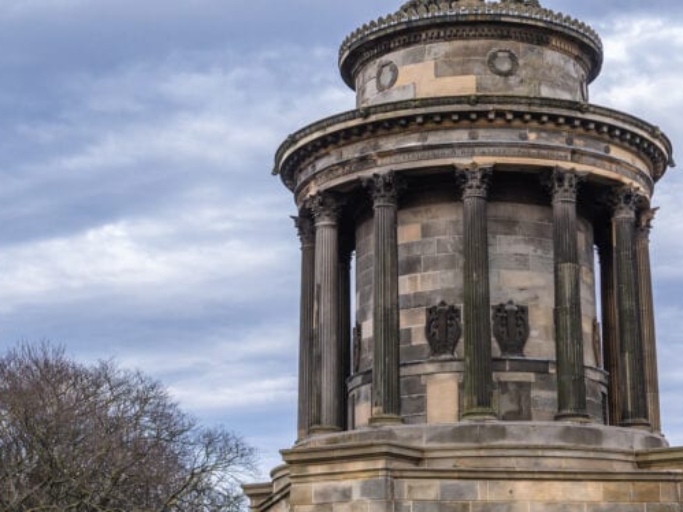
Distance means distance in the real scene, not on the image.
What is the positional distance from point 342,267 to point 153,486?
16209mm

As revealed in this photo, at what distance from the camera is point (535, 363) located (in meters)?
30.7

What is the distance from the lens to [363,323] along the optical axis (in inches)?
1283

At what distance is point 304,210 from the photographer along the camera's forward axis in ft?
111

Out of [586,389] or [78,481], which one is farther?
[78,481]

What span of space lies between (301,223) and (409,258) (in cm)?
378

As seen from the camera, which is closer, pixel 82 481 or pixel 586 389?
pixel 586 389

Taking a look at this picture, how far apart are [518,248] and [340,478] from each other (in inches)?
293

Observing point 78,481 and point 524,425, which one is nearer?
point 524,425

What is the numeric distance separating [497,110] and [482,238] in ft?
9.24

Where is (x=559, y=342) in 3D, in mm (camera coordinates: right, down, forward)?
(4614, 1837, 30035)

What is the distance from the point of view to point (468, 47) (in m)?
32.9

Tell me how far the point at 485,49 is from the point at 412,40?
69.5 inches

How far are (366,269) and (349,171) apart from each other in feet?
8.04

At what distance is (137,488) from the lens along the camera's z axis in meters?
46.4

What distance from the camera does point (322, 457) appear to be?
27.0 meters

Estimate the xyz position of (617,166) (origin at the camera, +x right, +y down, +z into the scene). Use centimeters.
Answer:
(623, -203, 3206)

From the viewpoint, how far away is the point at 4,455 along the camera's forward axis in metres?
44.8

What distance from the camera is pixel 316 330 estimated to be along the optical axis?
32784 millimetres

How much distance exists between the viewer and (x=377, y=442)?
87.1 ft

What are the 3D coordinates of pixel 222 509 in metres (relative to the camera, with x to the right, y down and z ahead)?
(-4.18, 8.91, 49.98)
